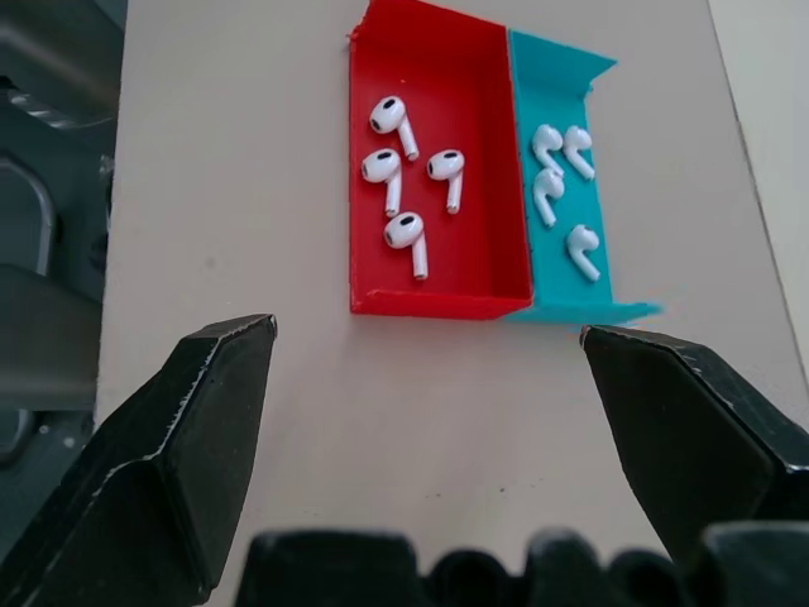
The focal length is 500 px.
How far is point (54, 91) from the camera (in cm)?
39.8
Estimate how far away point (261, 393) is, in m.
0.09
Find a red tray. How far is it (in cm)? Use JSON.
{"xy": [431, 56], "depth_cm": 26.1}
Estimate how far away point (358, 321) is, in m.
0.22
